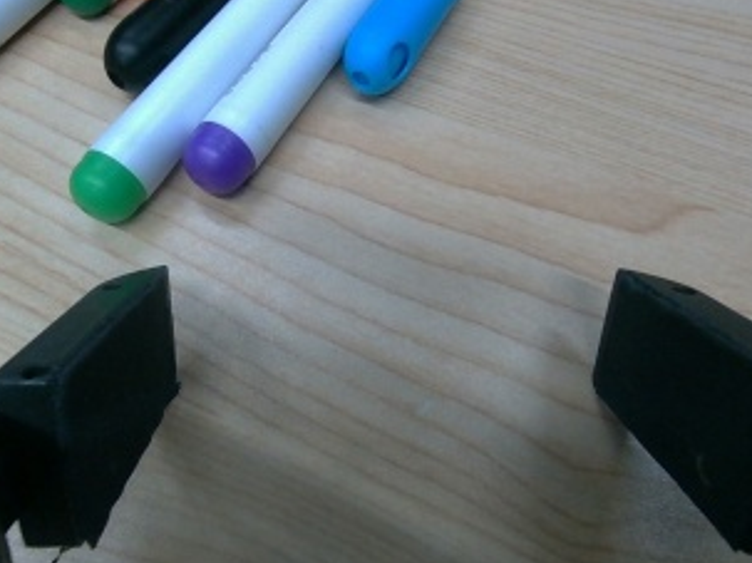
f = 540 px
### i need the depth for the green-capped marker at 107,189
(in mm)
The depth is 110 millimetres.

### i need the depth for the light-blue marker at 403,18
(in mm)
The depth is 127 millimetres.

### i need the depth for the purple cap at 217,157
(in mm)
The depth is 112 millimetres.

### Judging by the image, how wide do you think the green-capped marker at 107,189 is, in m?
The green-capped marker at 107,189: about 0.014 metres.

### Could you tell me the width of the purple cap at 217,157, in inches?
Somewhere near 0.5 inches.

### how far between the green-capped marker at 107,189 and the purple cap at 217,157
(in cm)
Best guess: 2.3 centimetres.

